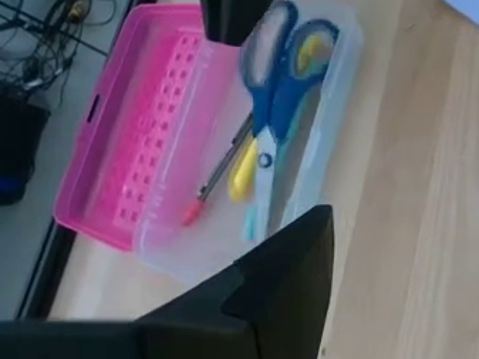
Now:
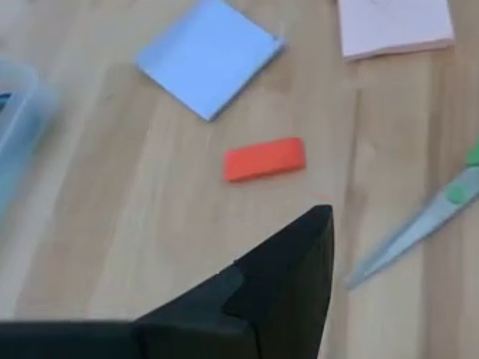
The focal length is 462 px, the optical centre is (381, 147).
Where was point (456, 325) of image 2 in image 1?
out of view
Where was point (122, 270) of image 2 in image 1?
[446, 198]
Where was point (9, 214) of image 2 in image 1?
[338, 141]
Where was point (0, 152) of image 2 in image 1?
[333, 86]
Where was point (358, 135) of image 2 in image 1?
out of view
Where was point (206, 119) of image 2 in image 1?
out of view
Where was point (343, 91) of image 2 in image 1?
out of view
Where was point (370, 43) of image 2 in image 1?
out of view
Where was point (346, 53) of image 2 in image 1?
out of view
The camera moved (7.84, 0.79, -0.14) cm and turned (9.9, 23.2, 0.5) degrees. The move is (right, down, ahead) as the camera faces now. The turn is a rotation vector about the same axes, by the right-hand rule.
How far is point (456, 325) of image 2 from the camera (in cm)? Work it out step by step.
In image 1: out of view, so can't triangulate
Depth by eye: about 23.8 cm
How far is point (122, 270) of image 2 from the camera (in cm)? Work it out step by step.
In image 1: (446, 198)
Lens distortion: small
With the camera's turn undone = (446, 198) rotated by (-9.9, -23.2, -0.5) degrees = (255, 285)
Disparity in x = 255 - 122 = 133 px
Pixels from centre = 255 - 381 = -126 px
Depth = (focal length * move right - pixels from centre * move ahead) / disparity = (462 * 7.84 - (-126) * (-0.14)) / 133 = (3622.08 - 17.64) / 133 = 3604.44 / 133 = 27.1 cm
